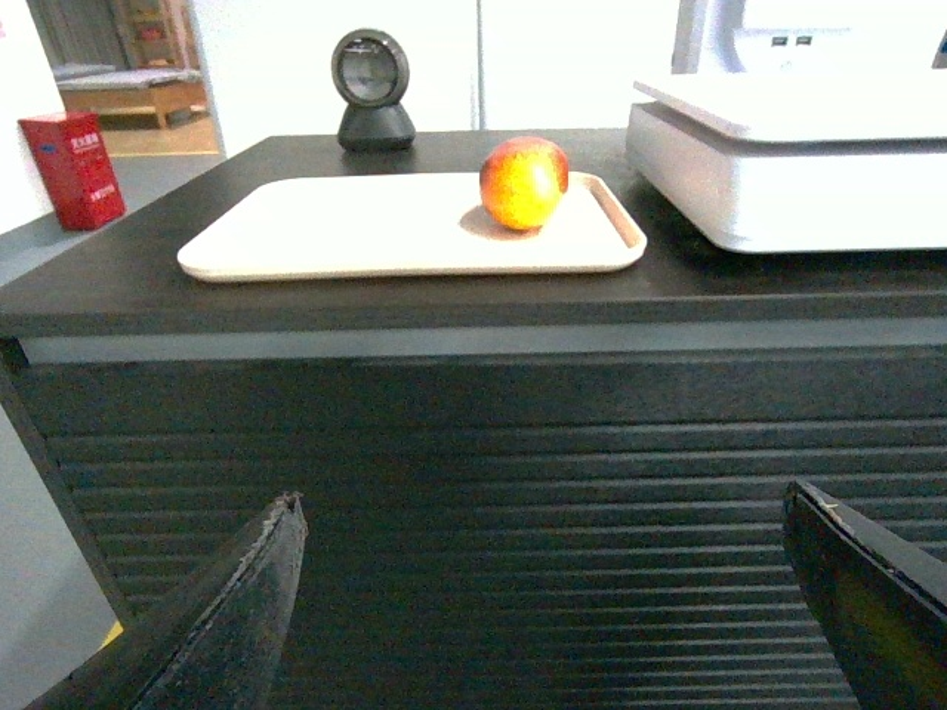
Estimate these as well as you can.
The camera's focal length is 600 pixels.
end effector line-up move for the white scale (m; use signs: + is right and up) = [0.16, 0.00]
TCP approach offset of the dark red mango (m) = 0.33
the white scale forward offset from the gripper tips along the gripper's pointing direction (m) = 0.26
